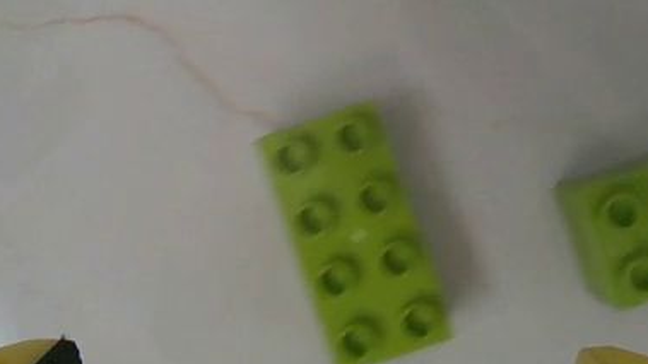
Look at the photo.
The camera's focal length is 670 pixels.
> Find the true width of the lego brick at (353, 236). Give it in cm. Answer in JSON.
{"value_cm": 3.0}
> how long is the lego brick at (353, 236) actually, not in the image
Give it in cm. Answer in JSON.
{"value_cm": 6.2}
